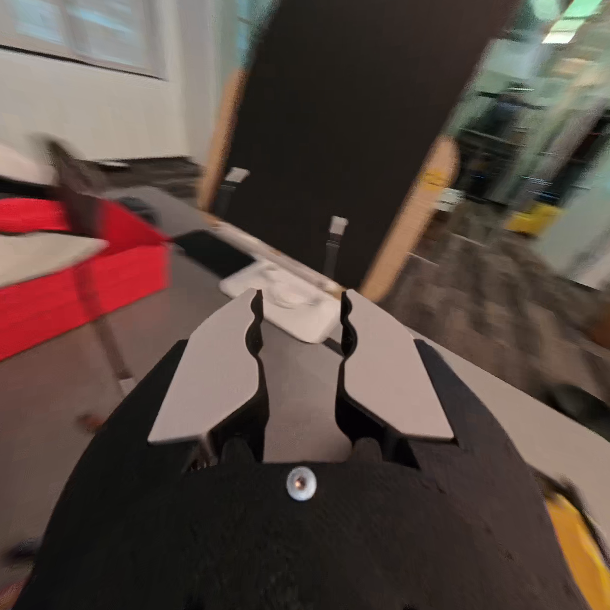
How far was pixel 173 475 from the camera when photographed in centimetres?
5.5

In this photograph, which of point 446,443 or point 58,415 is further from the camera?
point 58,415

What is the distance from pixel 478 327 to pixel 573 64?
4675 millimetres

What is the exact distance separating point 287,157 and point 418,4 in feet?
0.75

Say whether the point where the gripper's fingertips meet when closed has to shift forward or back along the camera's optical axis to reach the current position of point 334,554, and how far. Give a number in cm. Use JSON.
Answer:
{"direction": "back", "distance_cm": 10.4}

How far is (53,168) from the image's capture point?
93mm

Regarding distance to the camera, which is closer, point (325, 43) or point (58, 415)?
point (58, 415)

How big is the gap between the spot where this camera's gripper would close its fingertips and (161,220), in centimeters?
64.7

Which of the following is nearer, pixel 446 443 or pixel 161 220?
pixel 446 443

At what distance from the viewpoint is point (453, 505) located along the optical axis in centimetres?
4.7

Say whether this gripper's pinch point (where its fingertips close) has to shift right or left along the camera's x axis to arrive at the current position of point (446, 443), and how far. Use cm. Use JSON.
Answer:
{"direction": "right", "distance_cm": 3.5}

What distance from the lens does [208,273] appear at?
536 mm

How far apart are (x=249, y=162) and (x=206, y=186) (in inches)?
3.59

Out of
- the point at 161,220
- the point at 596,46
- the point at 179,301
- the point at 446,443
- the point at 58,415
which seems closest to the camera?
the point at 446,443

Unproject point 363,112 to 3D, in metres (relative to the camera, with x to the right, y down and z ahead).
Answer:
(0.074, -0.243, 0.323)

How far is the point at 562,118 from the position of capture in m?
3.88

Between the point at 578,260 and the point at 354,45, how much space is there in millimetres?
4184

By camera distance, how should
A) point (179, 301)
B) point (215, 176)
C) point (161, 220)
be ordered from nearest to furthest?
1. point (215, 176)
2. point (179, 301)
3. point (161, 220)

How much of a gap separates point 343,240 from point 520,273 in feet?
11.86

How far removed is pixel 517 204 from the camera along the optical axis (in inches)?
143.35

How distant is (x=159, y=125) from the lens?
2789 millimetres

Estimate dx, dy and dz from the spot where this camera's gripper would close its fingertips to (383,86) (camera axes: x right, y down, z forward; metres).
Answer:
(0.098, -0.262, 0.170)

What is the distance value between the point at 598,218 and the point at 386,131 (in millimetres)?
4311

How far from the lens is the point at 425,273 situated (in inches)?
95.19

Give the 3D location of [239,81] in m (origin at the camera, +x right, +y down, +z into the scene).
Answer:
(-0.095, -0.323, 0.369)

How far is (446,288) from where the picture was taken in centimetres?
228.8

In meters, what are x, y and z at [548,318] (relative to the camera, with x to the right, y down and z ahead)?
(2.187, 0.118, 2.296)
